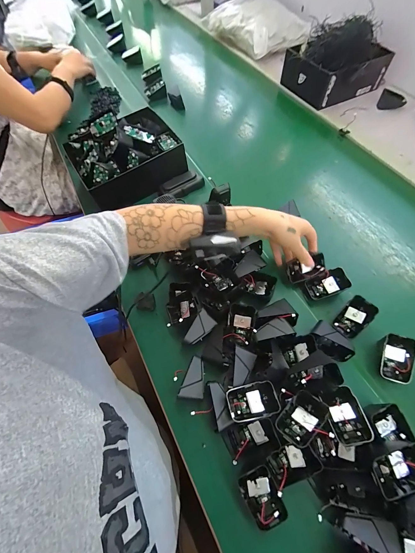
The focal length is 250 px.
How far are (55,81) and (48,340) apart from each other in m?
0.82

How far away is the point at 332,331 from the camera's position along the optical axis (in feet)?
1.28

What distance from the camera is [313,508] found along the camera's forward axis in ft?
1.01

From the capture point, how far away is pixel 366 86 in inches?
30.41

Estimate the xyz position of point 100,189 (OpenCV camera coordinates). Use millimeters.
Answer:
(-226, -183, 528)

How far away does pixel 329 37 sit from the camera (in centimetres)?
68.0

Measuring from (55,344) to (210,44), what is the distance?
133.8 centimetres

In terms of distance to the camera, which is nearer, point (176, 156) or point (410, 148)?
point (176, 156)

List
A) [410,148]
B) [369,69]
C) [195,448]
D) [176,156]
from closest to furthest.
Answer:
[195,448] → [176,156] → [410,148] → [369,69]

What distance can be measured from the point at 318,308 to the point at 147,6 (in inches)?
73.79

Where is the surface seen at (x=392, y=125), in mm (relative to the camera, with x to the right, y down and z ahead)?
(520, -424, 711)

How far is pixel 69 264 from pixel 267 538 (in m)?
0.40

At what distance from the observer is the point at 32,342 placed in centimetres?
23.3

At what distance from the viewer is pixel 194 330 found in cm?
40.5

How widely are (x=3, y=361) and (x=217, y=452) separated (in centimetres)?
30.4

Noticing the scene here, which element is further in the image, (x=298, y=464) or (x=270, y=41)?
(x=270, y=41)

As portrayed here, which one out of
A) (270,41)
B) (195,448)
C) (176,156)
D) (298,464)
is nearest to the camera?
(298,464)

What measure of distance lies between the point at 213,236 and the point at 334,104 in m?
0.72

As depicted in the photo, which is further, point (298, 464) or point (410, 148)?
point (410, 148)

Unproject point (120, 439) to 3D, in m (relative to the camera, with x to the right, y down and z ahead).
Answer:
(-0.089, 0.168, 0.253)

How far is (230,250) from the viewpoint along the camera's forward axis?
351 mm

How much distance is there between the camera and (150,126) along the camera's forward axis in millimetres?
579

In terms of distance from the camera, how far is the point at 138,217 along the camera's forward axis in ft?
1.10
